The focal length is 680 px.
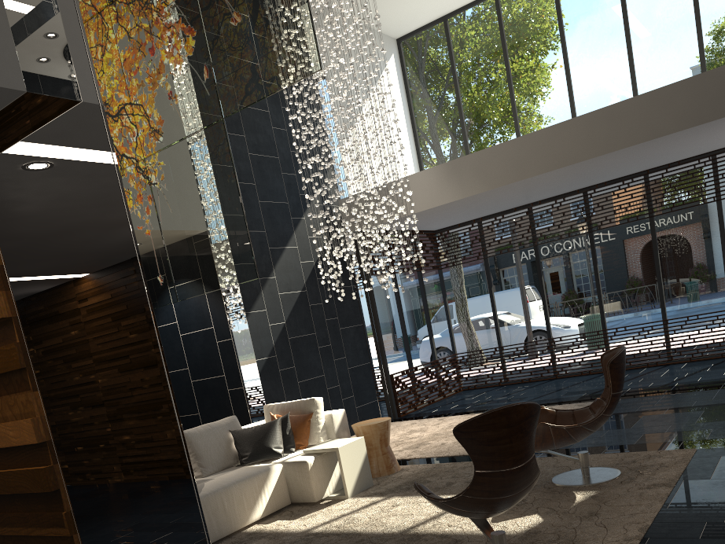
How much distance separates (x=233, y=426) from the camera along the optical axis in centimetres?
617

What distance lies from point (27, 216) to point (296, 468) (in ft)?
15.2

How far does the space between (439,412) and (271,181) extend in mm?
3944

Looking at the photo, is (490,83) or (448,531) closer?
(448,531)

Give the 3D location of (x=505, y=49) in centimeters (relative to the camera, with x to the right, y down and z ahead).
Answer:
(217, -326, 1138)

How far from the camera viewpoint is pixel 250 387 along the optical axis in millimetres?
7744

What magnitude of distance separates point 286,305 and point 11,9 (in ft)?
23.7

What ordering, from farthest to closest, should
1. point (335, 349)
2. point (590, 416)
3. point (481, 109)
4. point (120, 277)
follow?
point (481, 109), point (335, 349), point (590, 416), point (120, 277)

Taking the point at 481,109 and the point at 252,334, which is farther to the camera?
the point at 481,109

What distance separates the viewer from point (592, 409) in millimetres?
5009

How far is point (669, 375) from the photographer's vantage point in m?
9.01

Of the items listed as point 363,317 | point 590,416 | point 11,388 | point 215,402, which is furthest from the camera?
point 363,317

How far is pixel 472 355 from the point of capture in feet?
38.7

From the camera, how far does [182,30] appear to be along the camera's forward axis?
2693 mm

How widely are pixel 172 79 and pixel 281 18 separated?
0.54 m

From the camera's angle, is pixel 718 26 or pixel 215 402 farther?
pixel 718 26

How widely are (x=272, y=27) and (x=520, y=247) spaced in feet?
30.5

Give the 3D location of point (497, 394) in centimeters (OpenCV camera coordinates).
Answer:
(213, 189, 1054)

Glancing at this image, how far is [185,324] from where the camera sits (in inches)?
319

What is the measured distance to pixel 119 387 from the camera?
1.39 meters

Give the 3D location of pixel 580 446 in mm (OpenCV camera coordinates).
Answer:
(1955, 1533, 5875)

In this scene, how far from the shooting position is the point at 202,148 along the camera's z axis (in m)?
2.68

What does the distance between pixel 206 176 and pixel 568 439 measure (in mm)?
3236
